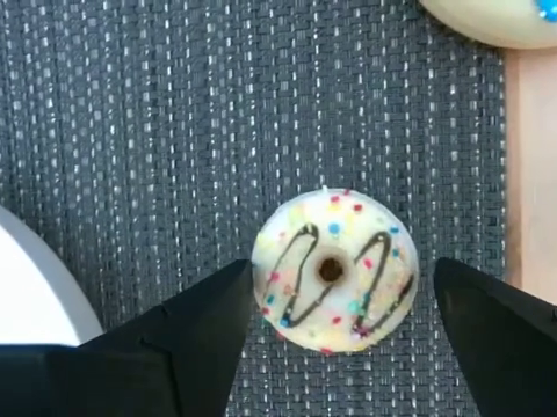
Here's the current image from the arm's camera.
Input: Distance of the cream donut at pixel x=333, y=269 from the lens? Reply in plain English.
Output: The depth is 10.4 centimeters.
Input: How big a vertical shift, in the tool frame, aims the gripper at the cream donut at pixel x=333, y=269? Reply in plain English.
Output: 0.5 centimeters up relative to the gripper axis.
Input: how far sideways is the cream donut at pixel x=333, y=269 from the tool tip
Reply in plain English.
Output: My estimate is 0.4 centimeters left.
